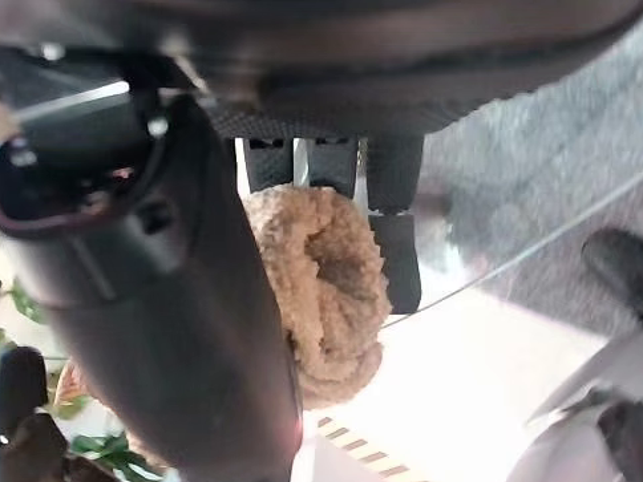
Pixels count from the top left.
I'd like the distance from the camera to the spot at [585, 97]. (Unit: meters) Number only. 0.556
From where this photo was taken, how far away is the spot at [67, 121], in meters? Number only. 0.052
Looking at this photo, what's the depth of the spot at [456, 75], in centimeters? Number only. 5.3
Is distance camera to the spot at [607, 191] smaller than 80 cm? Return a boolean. true
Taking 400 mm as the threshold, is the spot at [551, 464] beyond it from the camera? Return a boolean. false
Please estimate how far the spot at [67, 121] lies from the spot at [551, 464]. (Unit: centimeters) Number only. 27.7
